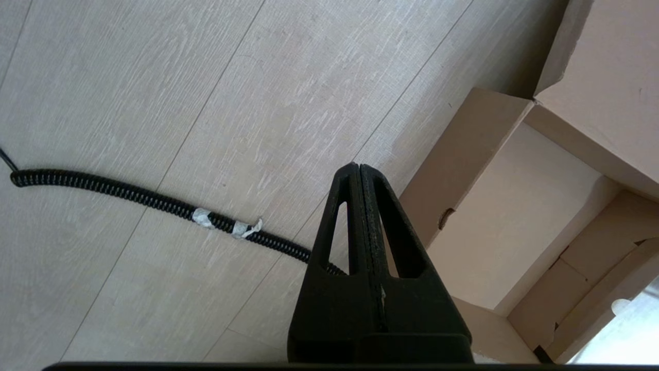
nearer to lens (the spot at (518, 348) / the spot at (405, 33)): spot at (405, 33)
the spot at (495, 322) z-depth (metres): 0.57
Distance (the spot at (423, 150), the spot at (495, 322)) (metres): 0.34
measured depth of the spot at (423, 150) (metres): 0.48
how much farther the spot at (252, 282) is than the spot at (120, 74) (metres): 0.13
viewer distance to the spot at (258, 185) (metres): 0.48
